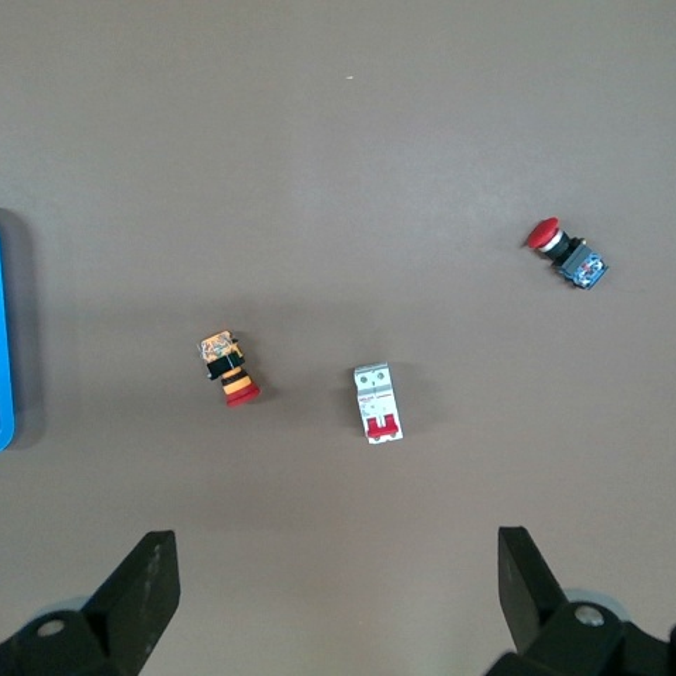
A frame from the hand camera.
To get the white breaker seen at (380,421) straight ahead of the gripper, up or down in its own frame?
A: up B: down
B
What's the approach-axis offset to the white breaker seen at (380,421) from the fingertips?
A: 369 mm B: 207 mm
A
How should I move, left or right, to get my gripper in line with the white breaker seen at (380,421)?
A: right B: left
A
